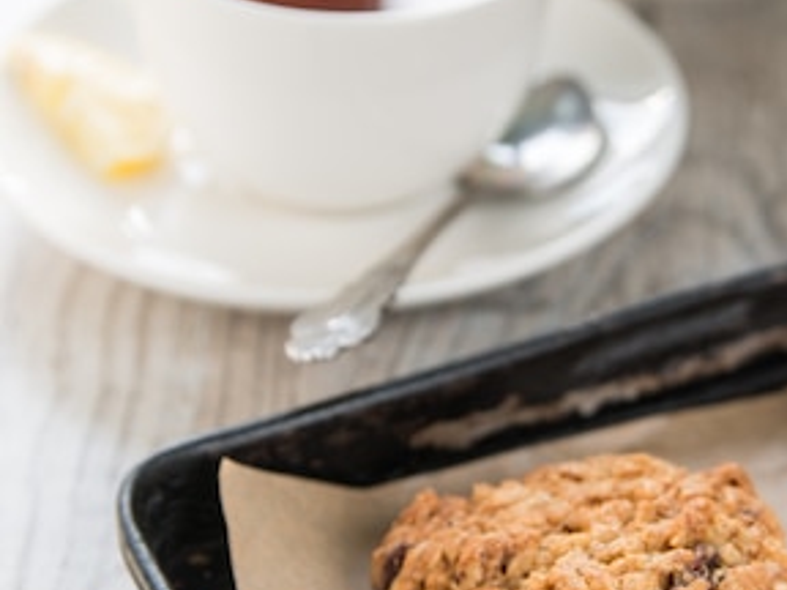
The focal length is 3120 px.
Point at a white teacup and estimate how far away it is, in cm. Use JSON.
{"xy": [334, 58], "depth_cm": 72.9}
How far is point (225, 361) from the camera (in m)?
0.738
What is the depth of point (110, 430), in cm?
71.6
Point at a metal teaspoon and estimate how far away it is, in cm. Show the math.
Location: (495, 173)
Edge pixels: (291, 359), (591, 102)
Size in pixels = sqrt((591 - 291)**2 + (359 - 102)**2) = 395 px
Actual size ~ 9.8 cm
Depth = focal length * actual size / size in pixels = 3120 * 9.8 / 395 = 77.4 cm
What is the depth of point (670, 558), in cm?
63.0
